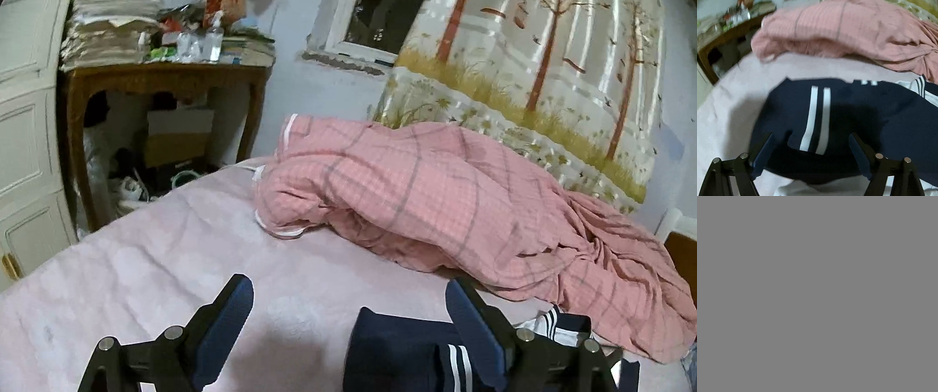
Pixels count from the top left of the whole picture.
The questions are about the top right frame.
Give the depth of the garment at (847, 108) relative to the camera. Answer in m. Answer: Looks like 0.178 m.
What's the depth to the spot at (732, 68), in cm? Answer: The camera is 40.2 cm from the spot at (732, 68).
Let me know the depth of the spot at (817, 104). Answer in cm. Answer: Looks like 18.8 cm.
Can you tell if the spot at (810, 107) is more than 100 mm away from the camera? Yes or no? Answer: yes
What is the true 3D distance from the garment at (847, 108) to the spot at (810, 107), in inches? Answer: Estimated: 2.4 in.
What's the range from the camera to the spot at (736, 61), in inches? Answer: Depth: 40.9 in.
